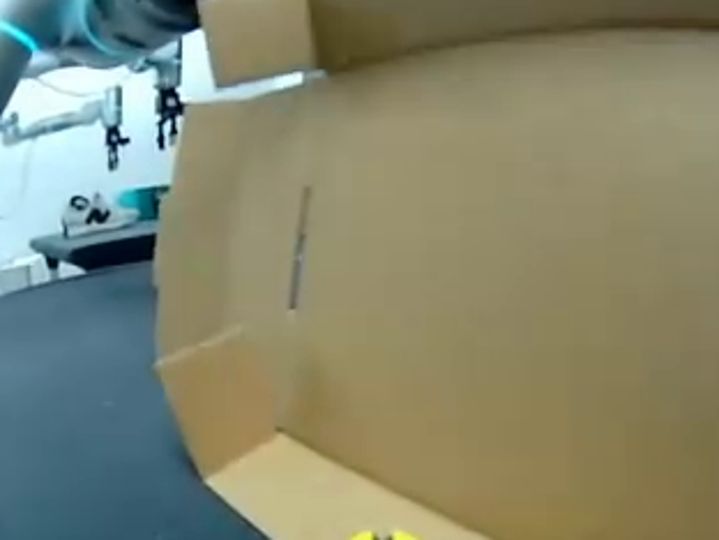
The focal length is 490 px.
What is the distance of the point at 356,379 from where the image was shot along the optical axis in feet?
0.53

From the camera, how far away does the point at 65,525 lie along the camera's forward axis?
0.12 meters

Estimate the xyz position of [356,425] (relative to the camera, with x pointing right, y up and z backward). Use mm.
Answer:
(-1, -53, -158)

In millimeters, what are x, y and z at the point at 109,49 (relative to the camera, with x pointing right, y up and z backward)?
(-215, 200, -350)

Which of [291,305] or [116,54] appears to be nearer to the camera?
[291,305]

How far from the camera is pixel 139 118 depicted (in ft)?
9.45

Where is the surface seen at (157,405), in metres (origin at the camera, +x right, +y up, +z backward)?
(-0.098, -0.062, -0.211)

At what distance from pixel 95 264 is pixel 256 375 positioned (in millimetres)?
1149

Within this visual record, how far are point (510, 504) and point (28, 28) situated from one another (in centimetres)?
43.2

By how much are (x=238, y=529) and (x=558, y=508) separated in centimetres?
9.3

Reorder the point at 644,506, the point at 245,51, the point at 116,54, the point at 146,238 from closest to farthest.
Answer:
the point at 644,506, the point at 245,51, the point at 116,54, the point at 146,238

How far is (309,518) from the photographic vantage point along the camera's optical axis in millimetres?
131

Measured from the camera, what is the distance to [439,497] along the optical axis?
0.13m

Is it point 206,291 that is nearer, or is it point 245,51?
point 245,51

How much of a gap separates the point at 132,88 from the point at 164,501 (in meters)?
3.29

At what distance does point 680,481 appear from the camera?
0.09m

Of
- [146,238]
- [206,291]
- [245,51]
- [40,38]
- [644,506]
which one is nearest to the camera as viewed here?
[644,506]

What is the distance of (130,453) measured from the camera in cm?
16.7

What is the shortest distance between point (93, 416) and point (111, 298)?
0.925 feet

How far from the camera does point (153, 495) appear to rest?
0.14m

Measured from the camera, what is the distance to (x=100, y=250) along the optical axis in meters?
1.13

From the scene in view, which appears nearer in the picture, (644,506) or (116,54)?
(644,506)

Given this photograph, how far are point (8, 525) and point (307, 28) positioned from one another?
0.716ft
